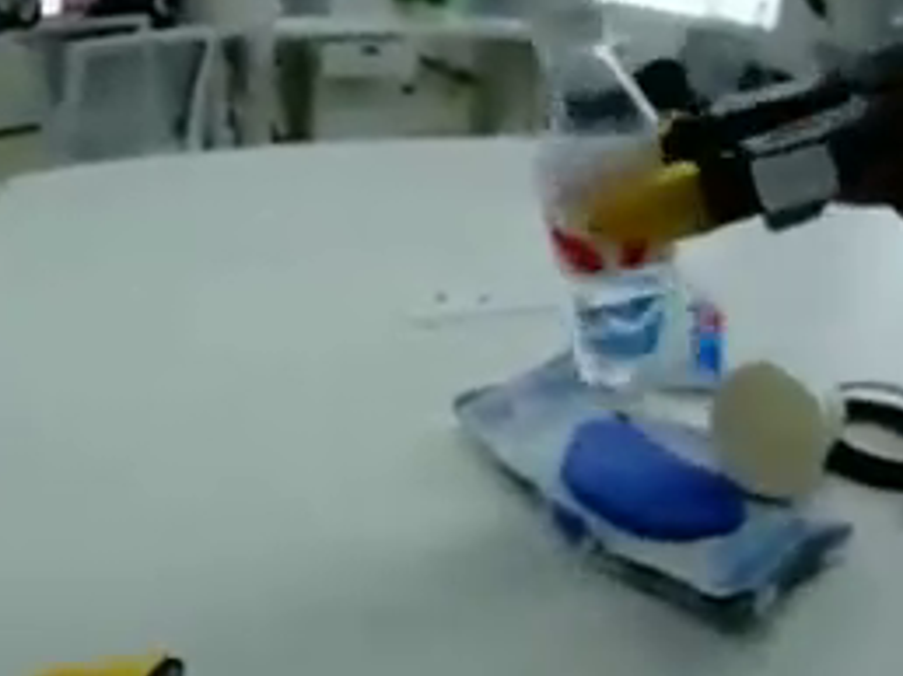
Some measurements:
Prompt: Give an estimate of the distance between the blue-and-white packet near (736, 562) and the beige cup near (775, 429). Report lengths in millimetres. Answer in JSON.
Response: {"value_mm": 93}

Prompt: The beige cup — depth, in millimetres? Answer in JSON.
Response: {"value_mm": 408}

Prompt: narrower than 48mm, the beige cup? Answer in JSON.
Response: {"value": false}

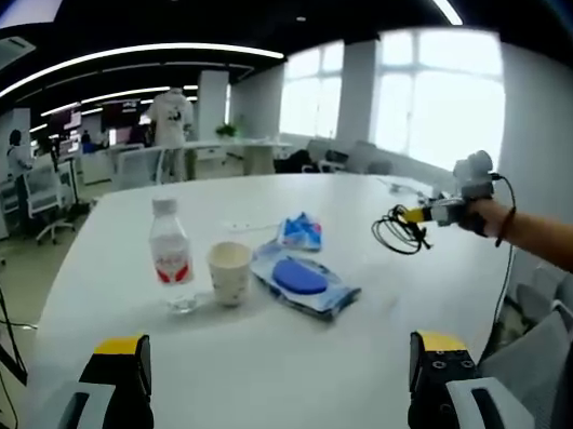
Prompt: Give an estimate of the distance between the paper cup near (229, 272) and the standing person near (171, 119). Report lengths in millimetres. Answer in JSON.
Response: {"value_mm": 2521}

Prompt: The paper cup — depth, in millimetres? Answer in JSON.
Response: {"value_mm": 310}

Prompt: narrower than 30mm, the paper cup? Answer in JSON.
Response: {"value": false}

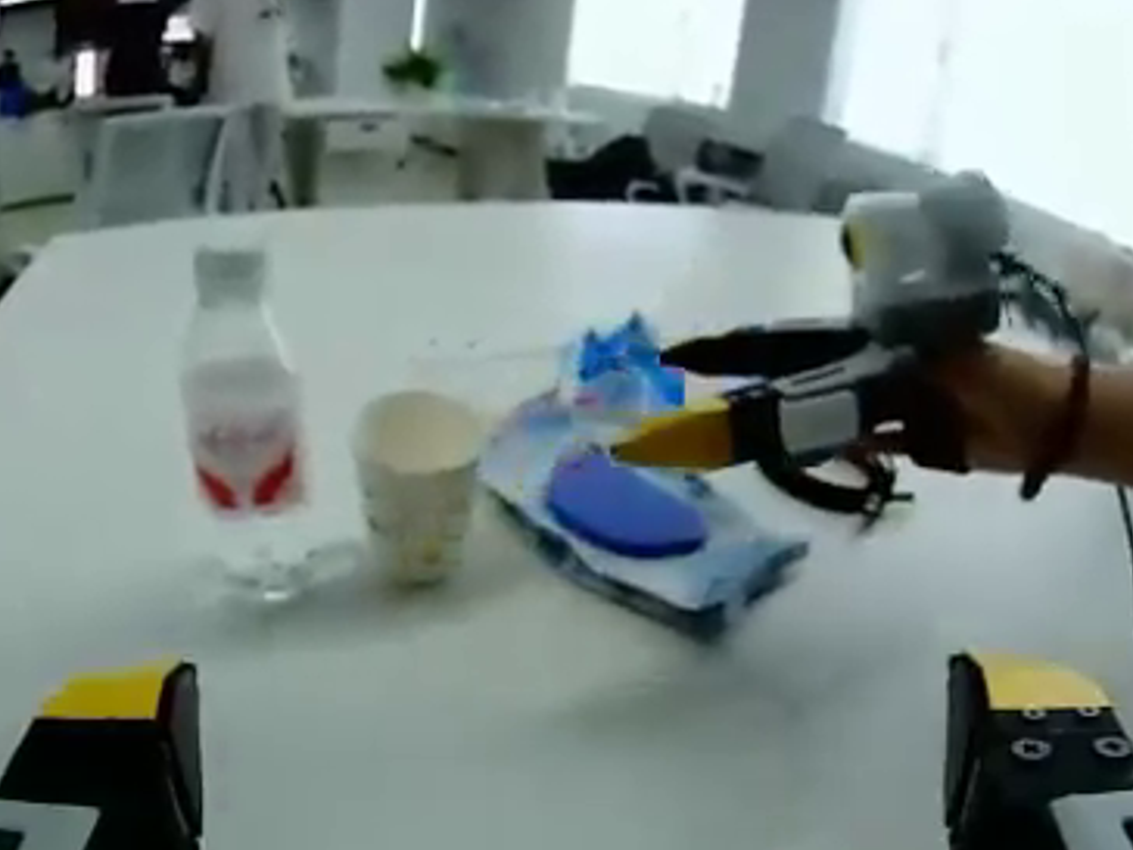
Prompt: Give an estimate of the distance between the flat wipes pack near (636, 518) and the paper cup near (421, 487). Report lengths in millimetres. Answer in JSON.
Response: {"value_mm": 146}

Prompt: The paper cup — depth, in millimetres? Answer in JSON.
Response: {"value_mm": 291}

